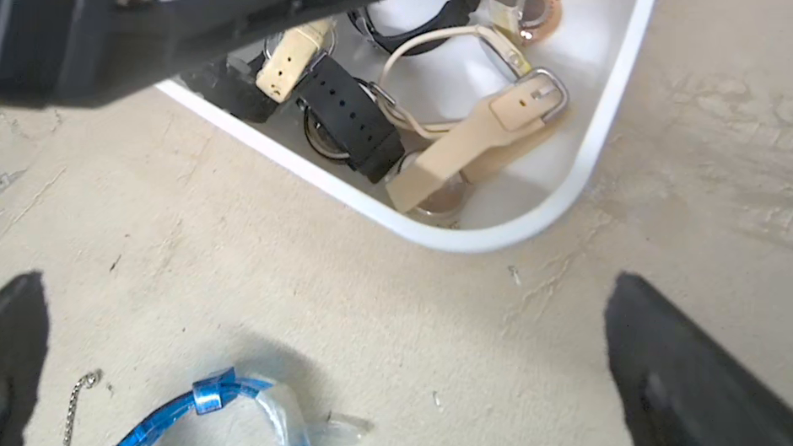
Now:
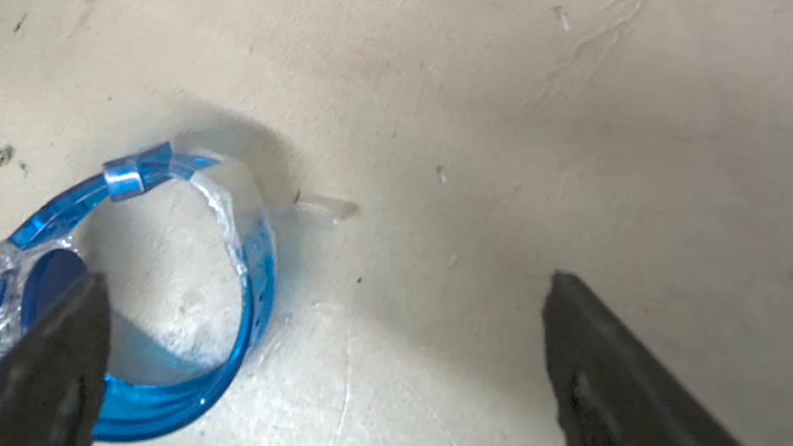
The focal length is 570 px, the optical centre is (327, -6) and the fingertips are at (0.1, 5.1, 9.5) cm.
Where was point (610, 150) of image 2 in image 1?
[553, 379]
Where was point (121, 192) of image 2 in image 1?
[205, 408]
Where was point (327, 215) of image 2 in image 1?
[352, 432]
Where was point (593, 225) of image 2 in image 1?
[545, 440]
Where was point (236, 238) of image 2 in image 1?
out of view
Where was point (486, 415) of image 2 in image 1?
out of view
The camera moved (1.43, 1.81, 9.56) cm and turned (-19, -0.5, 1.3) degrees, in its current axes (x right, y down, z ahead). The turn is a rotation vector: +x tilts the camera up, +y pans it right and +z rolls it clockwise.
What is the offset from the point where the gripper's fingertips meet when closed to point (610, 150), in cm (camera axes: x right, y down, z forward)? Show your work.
In image 1: (553, 379)
Lens distortion: small
With the camera's turn undone = (553, 379) rotated by (19, 0.5, -1.3) degrees = (532, 144)
Disparity in x = 532 − 610 = -78 px
Pixels from centre = 532 − 327 = 205 px
Depth = (focal length × move right − pixels from centre × move ahead) / disparity = (570 × 1.43 − 205 × 9.56) / (-78) = (815.1 − 1959.8) / (-78) = -1144.7 / (-78) = 14.7 cm
Right of the camera ≈ 7.3 cm
Down from the camera ≈ 3.7 cm
Offset = (right, down, depth) − fingertips = (7.3, 3.7, 14.7) − (0.1, 5.1, 9.5) = (7.2, -1.4, 5.2) cm
Would the fingertips close on that exact spot? no
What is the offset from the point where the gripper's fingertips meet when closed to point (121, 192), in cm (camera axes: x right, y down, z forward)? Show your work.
In image 1: (205, 408)
Lens distortion: small
With the camera's turn undone = (205, 408) rotated by (19, 0.5, -1.3) degrees = (235, 170)
Disparity in x = 235 − 121 = 114 px
Pixels from centre = 235 − 327 = -92 px
Depth = (focal length × move right − pixels from centre × move ahead) / disparity = (570 × 1.43 − (-92) × 9.56) / 114 = (815.1 − (-879.52)) / 114 = 1694.62 / 114 = 14.9 cm
Right of the camera ≈ -5.4 cm
Down from the camera ≈ 4.8 cm
Offset = (right, down, depth) − fingertips = (-5.4, 4.8, 14.9) − (0.1, 5.1, 9.5) = (-5.5, -0.3, 5.4) cm
Would the fingertips close on that exact spot? no
